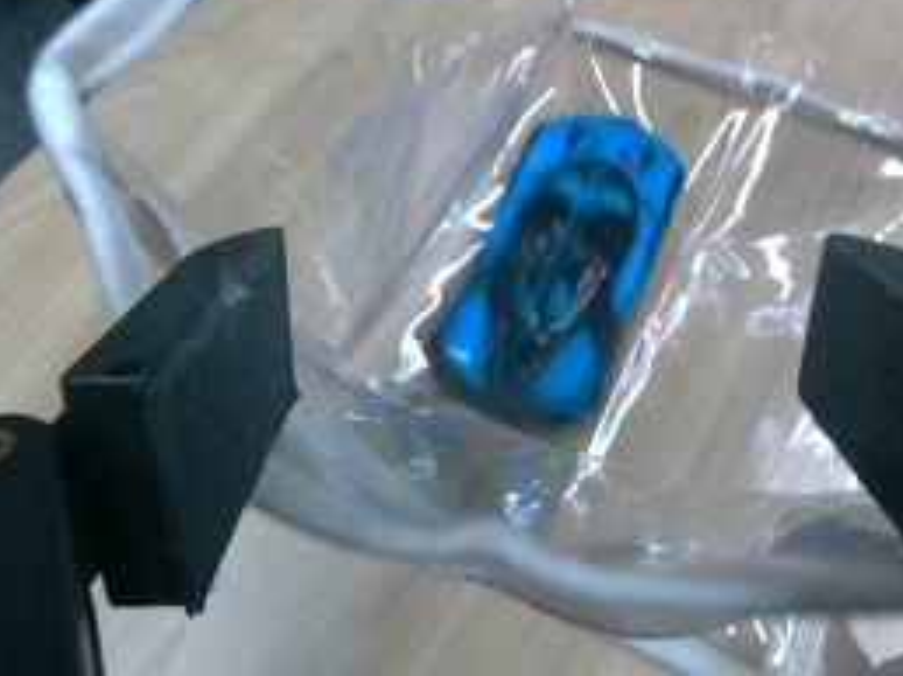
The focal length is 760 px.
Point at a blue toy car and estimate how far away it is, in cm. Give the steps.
Pixel: (565, 264)
Opposite edges: (495, 413), (629, 124)
Size in pixels = sqrt((629 - 495)**2 + (413 - 124)**2) = 319 px
True size ~ 12.6 cm
Depth = focal length * true size / size in pixels = 760 * 12.6 / 319 = 30.0 cm
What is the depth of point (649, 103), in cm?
35.9
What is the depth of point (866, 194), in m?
0.33
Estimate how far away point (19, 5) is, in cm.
128.1
